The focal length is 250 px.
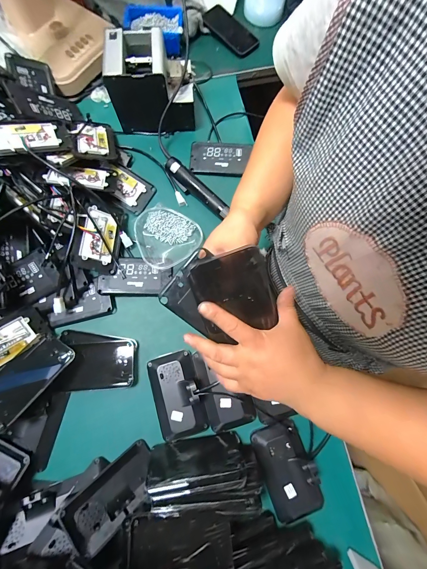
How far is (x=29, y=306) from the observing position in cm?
51.1

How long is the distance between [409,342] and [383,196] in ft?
0.42

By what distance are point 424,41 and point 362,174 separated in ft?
0.27

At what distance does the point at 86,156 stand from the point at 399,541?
1155 millimetres

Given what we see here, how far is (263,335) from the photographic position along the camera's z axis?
11.70 inches

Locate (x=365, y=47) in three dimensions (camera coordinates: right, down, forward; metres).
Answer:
(0.109, -0.170, 0.181)

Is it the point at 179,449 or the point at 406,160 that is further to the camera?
the point at 179,449

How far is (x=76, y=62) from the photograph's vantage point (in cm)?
64.1

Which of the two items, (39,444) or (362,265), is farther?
(39,444)

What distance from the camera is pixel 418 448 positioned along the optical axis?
24.8cm

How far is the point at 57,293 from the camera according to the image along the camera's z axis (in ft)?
1.69

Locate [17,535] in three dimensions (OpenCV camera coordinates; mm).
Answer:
(-328, 420, 421)

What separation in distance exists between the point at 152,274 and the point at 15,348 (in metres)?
0.29

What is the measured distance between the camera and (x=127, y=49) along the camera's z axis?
1.787 feet

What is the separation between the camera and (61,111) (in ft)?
1.96

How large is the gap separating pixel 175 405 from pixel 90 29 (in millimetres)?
951

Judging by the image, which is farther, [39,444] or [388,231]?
[39,444]

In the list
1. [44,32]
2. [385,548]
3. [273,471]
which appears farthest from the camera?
[44,32]

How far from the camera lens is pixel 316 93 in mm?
215

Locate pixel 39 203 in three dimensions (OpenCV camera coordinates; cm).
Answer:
(-33.2, -15.4, 48.2)

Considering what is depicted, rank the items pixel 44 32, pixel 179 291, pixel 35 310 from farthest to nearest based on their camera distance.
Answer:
pixel 44 32 → pixel 35 310 → pixel 179 291

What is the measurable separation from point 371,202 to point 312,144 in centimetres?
8.4

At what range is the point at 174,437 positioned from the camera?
483 mm
